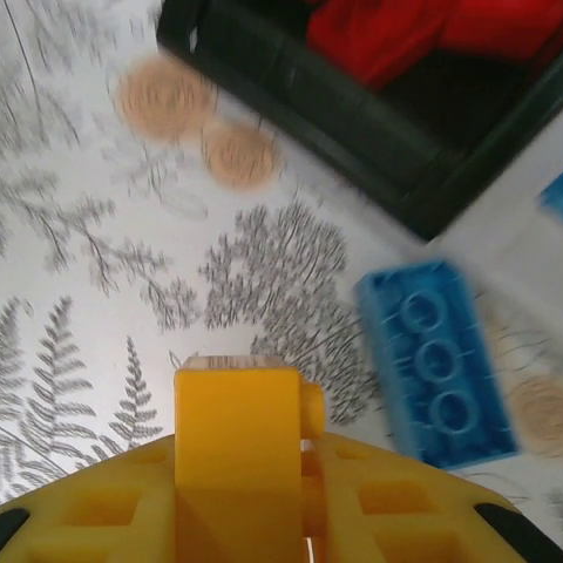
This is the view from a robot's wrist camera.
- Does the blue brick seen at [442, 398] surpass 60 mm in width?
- No.
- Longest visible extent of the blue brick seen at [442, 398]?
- 63 mm.
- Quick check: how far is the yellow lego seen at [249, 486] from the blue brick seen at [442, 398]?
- 90 mm.
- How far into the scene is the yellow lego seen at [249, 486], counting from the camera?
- 74 mm.
